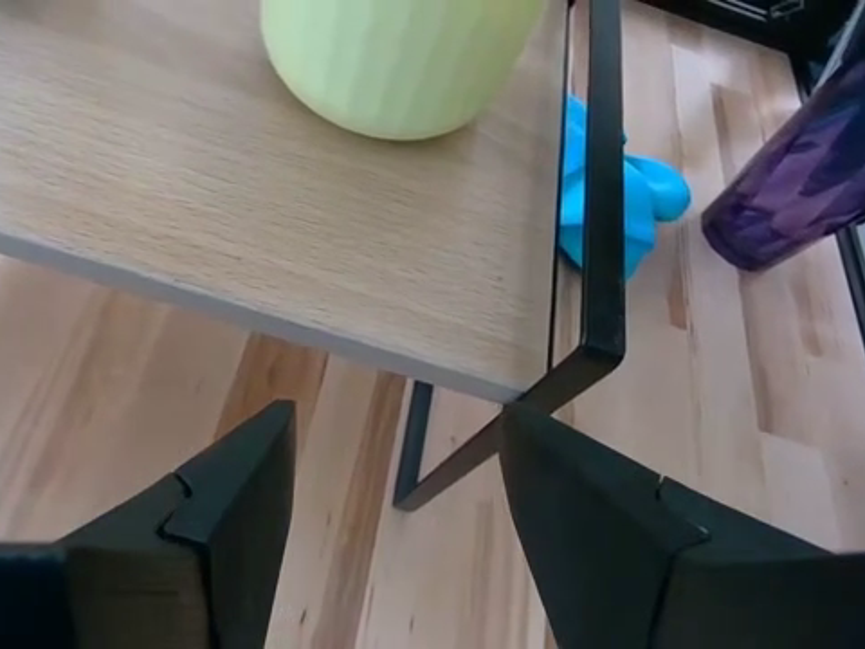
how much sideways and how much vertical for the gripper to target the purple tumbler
Go 272 mm to the right and 31 mm up.
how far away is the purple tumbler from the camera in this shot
Around 338 mm.
